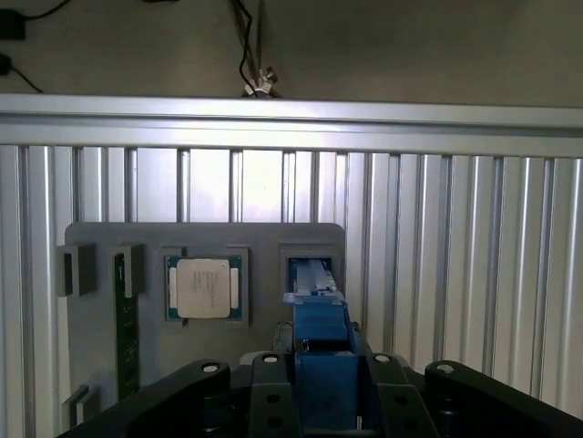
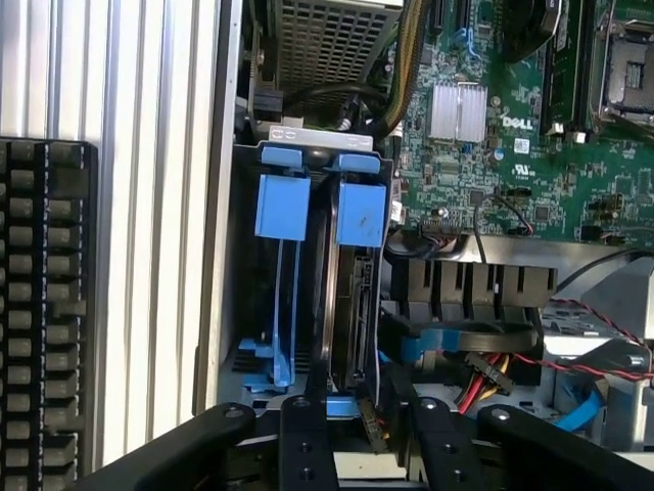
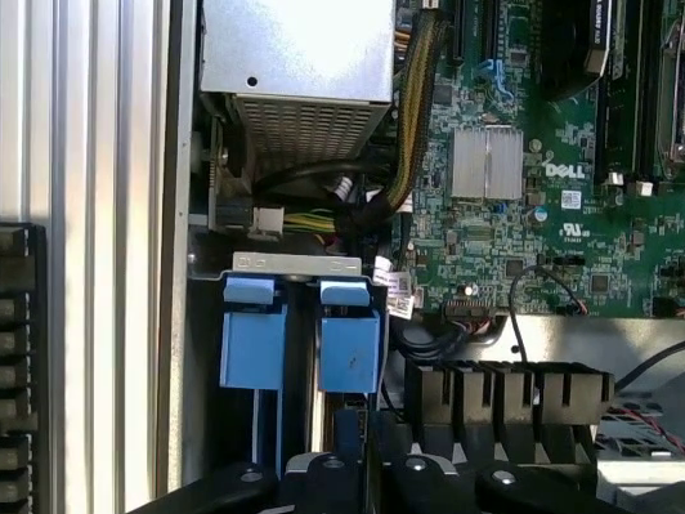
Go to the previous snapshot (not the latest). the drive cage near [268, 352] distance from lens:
0.202 m
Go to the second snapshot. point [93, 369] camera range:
0.306 m
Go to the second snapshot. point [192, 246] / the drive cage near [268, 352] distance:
0.154 m
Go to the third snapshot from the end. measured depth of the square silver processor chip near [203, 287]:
0.250 m
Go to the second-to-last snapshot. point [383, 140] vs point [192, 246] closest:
Point [383, 140]
